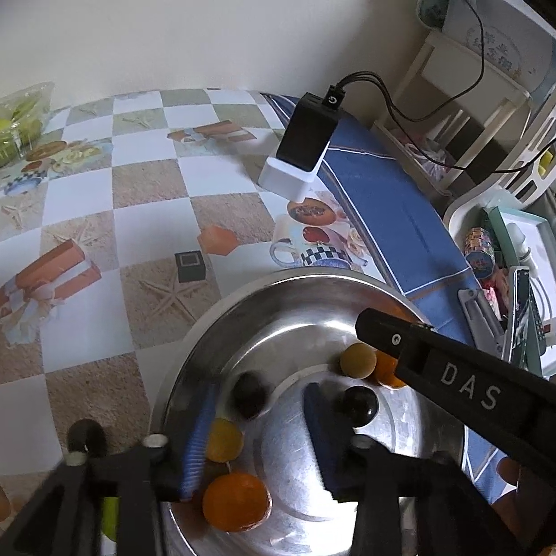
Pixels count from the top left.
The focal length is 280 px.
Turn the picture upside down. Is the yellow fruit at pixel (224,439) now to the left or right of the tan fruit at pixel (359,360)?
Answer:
Right.
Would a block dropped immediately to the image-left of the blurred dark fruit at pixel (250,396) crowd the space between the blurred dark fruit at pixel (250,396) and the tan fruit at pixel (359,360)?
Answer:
No.
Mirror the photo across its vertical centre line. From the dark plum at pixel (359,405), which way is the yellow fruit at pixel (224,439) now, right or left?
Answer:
Right.
